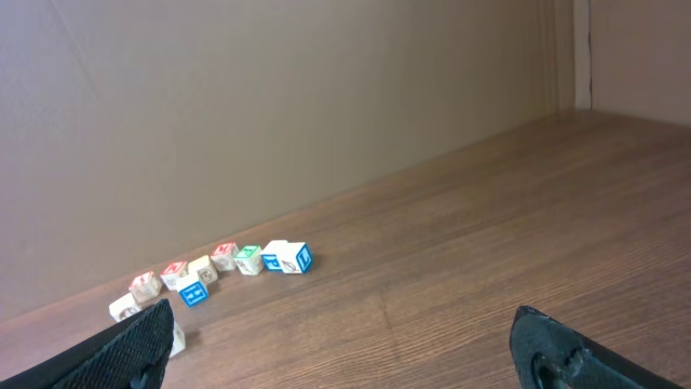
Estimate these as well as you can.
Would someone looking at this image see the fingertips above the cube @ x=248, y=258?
no
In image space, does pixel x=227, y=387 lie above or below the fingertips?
below
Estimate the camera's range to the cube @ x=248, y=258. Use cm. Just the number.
48.1
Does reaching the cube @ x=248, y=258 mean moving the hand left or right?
left
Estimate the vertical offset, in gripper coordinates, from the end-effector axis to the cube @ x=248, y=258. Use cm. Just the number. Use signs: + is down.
21.0
